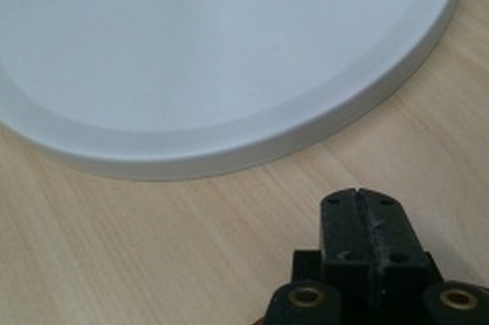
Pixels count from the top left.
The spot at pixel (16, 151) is 0 centimetres above the tabletop.
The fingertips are 2 centimetres off the tabletop.
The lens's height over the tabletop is 12 centimetres.
